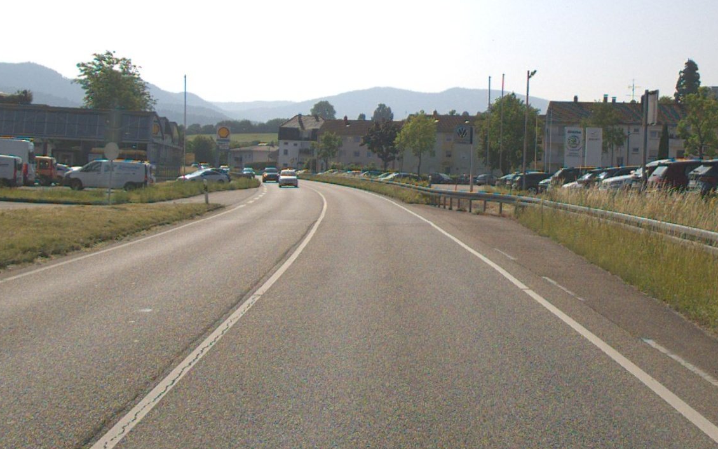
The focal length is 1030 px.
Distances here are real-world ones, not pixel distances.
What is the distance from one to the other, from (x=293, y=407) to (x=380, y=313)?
4.72 metres

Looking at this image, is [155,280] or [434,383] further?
[155,280]

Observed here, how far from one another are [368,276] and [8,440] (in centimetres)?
990

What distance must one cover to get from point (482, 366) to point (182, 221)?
973 inches

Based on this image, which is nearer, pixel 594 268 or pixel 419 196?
pixel 594 268

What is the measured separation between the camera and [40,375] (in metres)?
8.22

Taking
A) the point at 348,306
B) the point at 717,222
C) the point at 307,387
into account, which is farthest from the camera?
the point at 717,222

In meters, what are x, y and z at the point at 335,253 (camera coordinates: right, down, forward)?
(-0.45, 0.53, 20.10)

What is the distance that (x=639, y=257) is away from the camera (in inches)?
648

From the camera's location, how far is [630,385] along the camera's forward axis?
7608 millimetres

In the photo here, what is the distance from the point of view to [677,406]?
684cm

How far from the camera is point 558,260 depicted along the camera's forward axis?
63.7 feet

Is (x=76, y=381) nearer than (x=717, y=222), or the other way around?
(x=76, y=381)

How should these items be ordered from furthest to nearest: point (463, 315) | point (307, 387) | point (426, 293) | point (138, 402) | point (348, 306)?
point (426, 293) > point (348, 306) > point (463, 315) > point (307, 387) > point (138, 402)

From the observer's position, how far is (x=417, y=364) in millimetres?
8423

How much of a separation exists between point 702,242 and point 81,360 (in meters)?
8.10

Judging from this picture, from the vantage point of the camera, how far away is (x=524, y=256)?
20.1 meters

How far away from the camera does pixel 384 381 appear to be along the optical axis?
7.73 meters

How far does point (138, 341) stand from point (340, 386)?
2882mm

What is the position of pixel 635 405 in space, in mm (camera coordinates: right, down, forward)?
(1875, 1170, 6904)

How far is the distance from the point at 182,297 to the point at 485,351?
5.20 m

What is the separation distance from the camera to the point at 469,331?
10.3 meters

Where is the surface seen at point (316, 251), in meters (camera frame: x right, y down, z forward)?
(-0.84, 0.51, 20.82)
